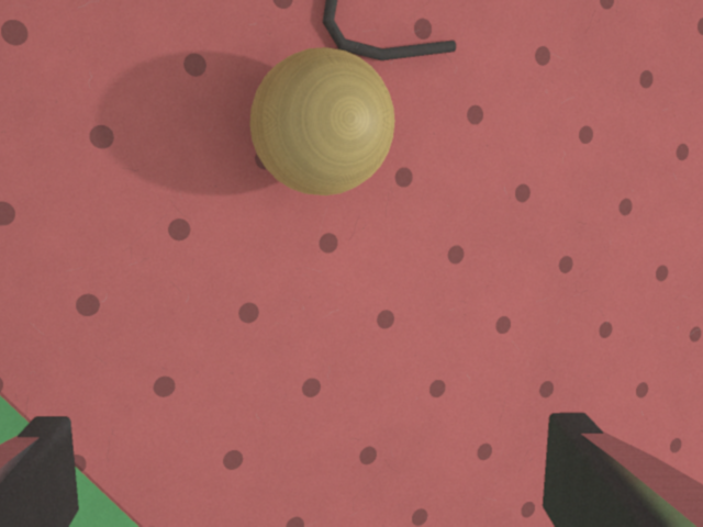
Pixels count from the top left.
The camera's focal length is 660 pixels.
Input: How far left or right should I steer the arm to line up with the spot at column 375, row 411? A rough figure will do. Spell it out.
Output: Right by four centimetres
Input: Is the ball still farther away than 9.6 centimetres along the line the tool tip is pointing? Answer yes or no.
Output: Yes
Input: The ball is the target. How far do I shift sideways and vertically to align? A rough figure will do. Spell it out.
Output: Right by one centimetre, up by five centimetres
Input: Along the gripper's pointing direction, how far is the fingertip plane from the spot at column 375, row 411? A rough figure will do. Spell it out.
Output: Twenty-five centimetres
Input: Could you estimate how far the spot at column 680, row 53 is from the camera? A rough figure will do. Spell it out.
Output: Forty-one centimetres
